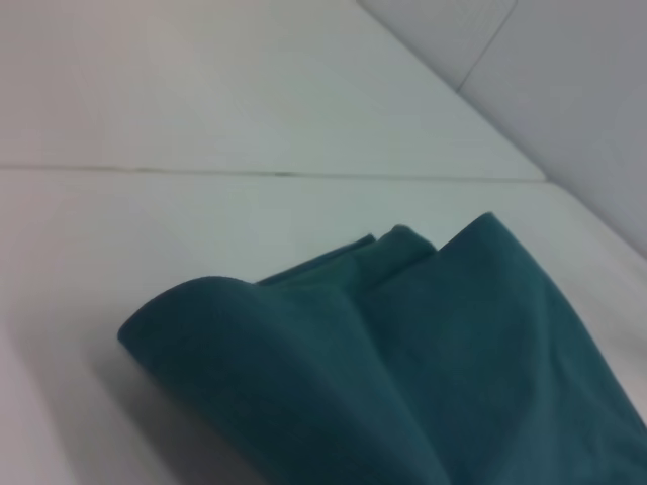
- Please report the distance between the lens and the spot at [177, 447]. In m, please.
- 0.233m
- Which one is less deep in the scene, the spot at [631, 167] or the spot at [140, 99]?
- The spot at [140, 99]
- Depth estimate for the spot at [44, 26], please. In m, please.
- 0.427m
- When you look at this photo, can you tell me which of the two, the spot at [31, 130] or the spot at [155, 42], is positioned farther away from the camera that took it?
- The spot at [155, 42]
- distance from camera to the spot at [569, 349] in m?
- 0.396m
